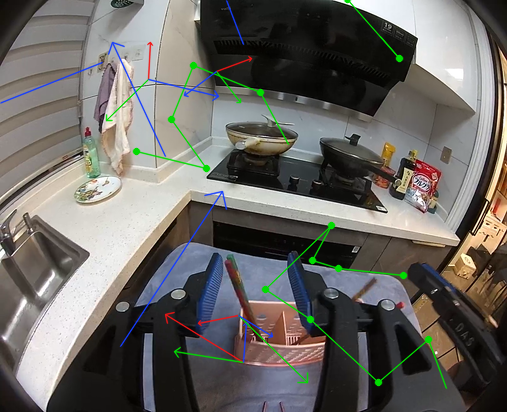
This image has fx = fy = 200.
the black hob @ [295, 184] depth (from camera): 75 centimetres
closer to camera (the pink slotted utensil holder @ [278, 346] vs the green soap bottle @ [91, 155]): The pink slotted utensil holder
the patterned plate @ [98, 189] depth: 55 centimetres
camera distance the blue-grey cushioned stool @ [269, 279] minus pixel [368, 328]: 38 centimetres
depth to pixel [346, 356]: 4 centimetres
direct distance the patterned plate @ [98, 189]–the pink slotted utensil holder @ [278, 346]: 74 centimetres
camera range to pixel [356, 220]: 61 centimetres
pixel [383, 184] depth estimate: 93 centimetres
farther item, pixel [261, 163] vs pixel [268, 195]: Pixel [261, 163]
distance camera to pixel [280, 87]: 86 centimetres
